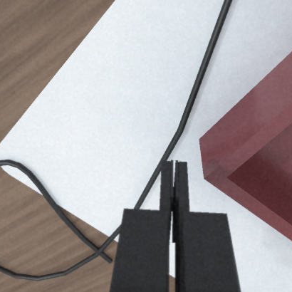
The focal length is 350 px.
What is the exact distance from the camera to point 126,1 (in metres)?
0.147

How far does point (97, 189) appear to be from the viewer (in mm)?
205

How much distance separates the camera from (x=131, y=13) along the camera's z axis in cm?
15.0

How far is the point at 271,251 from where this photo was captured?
22.4 centimetres

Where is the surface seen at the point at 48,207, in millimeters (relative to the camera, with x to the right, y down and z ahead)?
(-60, 38, 215)

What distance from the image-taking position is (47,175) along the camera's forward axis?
0.661 ft

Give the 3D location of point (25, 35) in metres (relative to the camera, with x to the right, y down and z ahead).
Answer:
(-0.054, -0.050, 0.159)

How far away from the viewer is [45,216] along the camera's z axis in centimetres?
22.0

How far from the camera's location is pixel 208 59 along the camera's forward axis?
15.5cm

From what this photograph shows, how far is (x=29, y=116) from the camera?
0.181 metres

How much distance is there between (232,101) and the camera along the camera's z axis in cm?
16.9

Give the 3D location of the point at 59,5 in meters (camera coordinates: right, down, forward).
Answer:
(-0.037, -0.060, 0.150)
